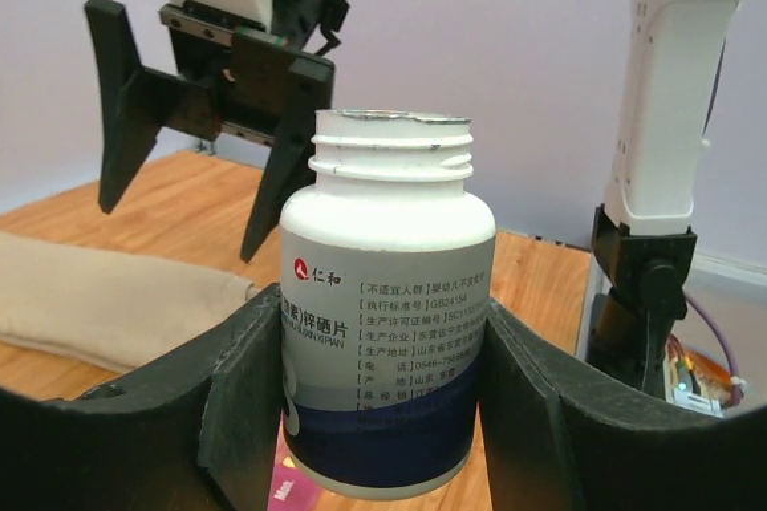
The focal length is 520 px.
- the white pill bottle camera depth: 0.10 m
- the white pill bottle width across: 0.05 m
- the white pill bottle length estimate: 0.08 m
- lens-to-beige cloth distance: 0.46 m
